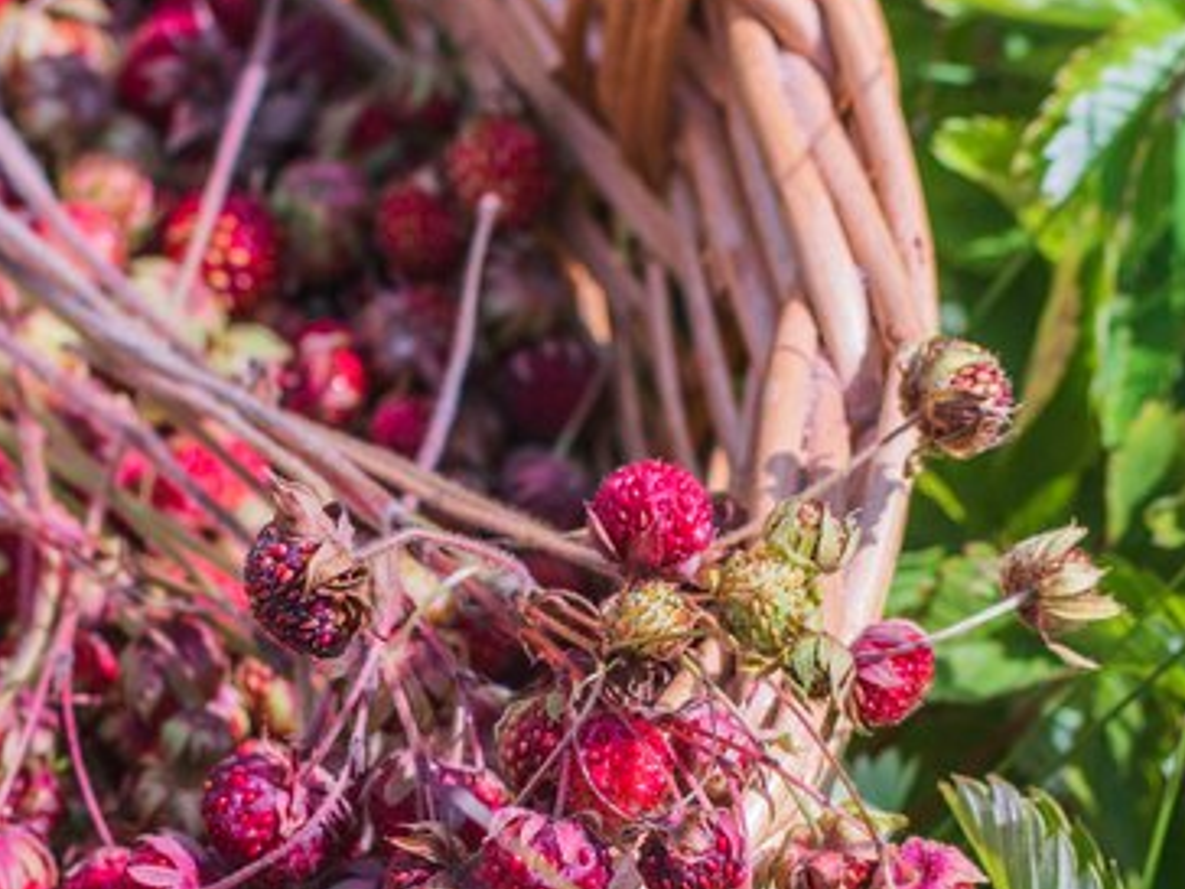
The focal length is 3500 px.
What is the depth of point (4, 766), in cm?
39.1
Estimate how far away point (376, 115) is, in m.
0.460
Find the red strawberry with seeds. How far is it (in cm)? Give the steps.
Position in the image: (652, 519)
Opposite edges: (597, 490), (714, 542)
Size in pixels = sqrt((714 - 597)**2 + (542 - 490)**2) = 128 px
Actual size ~ 1.2 cm
Distance = focal length * actual size / size in pixels = 3500 * 1.2 / 128 = 32.8 cm
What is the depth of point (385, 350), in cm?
43.6
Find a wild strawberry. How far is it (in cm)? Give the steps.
Position in the image: (307, 578)
Opposite edges: (288, 486), (323, 656)
Size in pixels = sqrt((323 - 288)**2 + (656 - 486)**2) = 174 px
Actual size ~ 1.6 cm
Distance = focal length * actual size / size in pixels = 3500 * 1.6 / 174 = 32.2 cm
